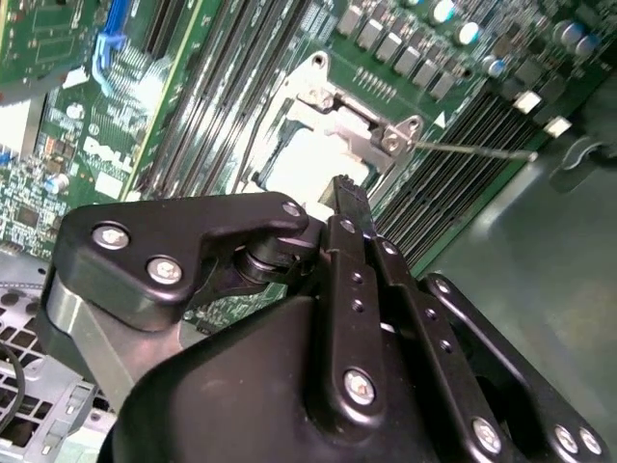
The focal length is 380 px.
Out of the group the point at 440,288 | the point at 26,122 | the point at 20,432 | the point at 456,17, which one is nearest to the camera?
the point at 440,288

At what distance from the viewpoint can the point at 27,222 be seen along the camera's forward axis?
22.4 centimetres

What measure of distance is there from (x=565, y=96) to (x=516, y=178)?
0.144ft

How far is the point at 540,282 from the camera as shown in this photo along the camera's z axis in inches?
6.40

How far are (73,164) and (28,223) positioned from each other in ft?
0.178

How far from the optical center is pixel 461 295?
122 mm

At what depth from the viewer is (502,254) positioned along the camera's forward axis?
0.189 m

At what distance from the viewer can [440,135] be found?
0.192m

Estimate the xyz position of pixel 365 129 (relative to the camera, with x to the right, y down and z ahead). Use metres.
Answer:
(0.029, -0.048, 0.186)

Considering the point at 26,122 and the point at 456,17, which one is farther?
the point at 26,122

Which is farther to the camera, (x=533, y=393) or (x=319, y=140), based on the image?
(x=319, y=140)

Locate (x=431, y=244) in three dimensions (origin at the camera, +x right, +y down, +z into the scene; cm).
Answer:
(7.3, 0.9, 22.3)

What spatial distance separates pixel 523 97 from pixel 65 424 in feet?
1.011

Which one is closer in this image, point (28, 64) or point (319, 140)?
point (28, 64)

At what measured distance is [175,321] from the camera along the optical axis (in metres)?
0.077

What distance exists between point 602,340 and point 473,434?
9.7 cm

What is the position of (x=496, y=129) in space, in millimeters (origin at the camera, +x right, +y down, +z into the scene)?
(94, -49, 188)

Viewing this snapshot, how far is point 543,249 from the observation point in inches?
6.71

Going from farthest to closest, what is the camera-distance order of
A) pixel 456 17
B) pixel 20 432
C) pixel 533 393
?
pixel 20 432, pixel 456 17, pixel 533 393

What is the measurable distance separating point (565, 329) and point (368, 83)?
13.2cm

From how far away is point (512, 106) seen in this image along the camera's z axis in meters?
0.180

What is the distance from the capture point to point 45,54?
0.133 meters
